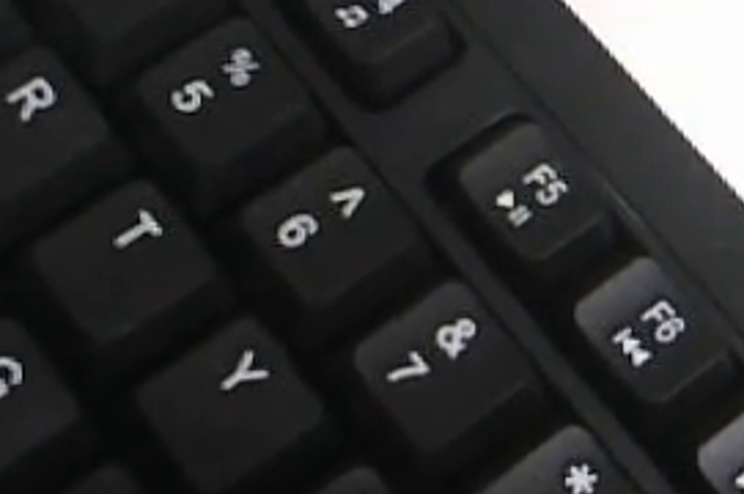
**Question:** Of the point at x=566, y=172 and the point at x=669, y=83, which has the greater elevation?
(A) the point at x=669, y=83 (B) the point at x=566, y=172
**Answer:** B

